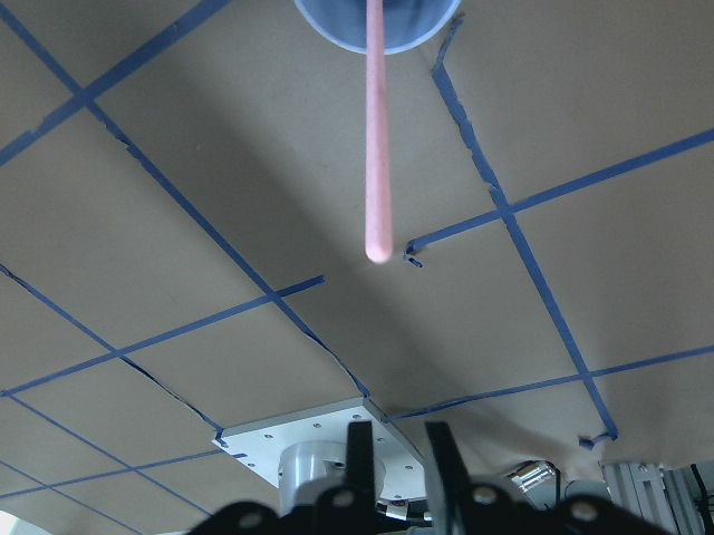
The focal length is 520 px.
What's the camera depth reading for the spot at pixel column 552, row 240 in m? Number only.
0.432
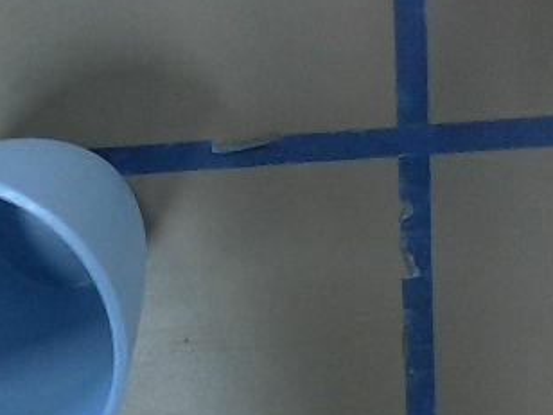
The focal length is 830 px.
What's the camera depth reading for the spot at pixel column 33, row 353 in m? Number only.
0.245
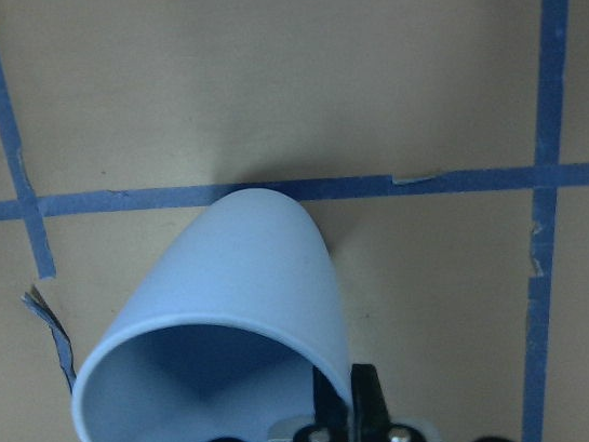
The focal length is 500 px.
What's the camera depth reading for the spot at pixel column 8, row 146 in m? Number only.
0.239
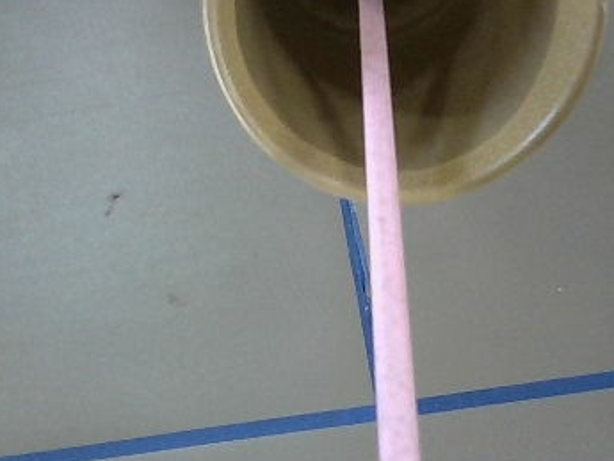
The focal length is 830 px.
What's the camera depth reading for the spot at pixel column 253, row 276 in m? Number only.
0.345
